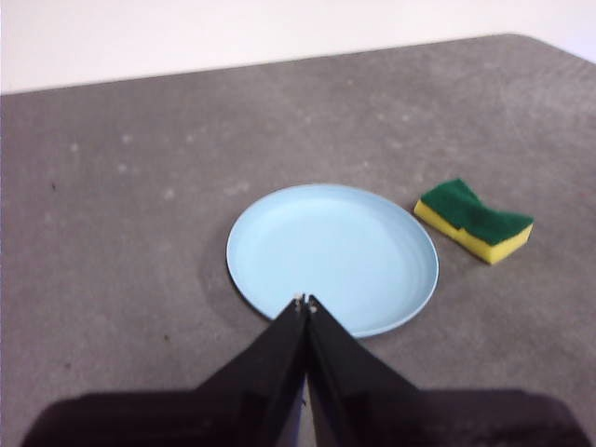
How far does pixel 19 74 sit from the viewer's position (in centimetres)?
64.8

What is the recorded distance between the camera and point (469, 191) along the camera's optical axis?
1.589 ft

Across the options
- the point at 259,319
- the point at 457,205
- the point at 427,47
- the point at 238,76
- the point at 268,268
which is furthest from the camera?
the point at 427,47

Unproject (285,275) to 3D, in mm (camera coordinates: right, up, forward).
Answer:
(-19, -49, 405)

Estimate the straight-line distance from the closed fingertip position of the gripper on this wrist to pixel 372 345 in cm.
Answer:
24.5

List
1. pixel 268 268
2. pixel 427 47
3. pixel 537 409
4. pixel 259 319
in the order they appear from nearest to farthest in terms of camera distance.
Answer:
pixel 537 409
pixel 259 319
pixel 268 268
pixel 427 47

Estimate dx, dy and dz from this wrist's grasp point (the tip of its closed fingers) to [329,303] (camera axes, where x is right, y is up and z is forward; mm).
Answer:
(22, -45, 252)

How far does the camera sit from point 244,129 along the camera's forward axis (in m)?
0.619

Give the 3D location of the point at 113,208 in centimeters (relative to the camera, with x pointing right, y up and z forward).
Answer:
(-21.2, 1.8, 46.9)

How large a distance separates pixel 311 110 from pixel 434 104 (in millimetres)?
216

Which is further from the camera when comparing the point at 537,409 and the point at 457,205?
the point at 457,205

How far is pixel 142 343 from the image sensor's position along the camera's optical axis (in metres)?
0.346

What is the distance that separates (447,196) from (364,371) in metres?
0.418

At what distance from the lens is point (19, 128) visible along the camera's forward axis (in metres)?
0.578

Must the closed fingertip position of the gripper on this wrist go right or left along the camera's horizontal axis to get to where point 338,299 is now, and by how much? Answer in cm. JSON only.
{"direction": "right", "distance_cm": 3.1}

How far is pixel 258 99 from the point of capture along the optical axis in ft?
2.287

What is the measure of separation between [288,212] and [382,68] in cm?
50.1

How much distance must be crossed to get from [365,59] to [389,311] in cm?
64.5

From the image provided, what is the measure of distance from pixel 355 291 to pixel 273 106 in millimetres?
392

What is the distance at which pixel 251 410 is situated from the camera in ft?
0.203

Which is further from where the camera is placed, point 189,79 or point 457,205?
point 189,79

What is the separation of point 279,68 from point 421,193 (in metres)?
0.420

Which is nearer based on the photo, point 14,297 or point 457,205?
point 14,297

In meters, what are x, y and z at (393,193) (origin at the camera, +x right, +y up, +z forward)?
(0.110, 0.039, 0.526)

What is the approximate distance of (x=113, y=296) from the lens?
0.379 m

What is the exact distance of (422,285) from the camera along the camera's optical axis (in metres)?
0.397

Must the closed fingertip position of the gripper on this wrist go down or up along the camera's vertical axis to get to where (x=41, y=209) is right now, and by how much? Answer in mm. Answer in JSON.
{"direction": "up", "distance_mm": 43}
